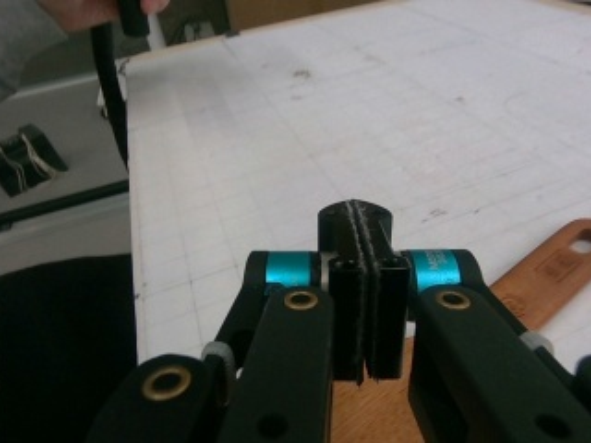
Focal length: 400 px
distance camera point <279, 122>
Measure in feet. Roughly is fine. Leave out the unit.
1
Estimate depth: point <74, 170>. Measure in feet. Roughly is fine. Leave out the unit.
6
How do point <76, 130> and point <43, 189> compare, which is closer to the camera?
point <43, 189>
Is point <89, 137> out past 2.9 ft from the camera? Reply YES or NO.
YES
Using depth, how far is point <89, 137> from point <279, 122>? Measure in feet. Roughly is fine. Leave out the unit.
6
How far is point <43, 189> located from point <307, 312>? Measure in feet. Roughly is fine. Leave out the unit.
6
